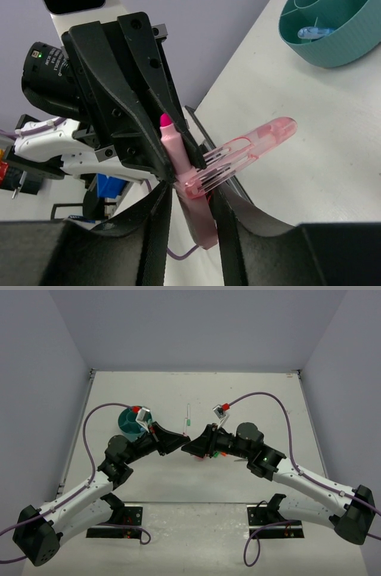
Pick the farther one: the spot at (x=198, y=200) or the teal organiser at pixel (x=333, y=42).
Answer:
teal organiser at pixel (x=333, y=42)
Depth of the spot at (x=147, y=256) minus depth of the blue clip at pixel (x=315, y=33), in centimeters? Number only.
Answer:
-25.4
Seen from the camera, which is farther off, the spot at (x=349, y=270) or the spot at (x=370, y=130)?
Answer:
spot at (x=370, y=130)
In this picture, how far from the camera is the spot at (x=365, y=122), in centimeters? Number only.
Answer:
33.1
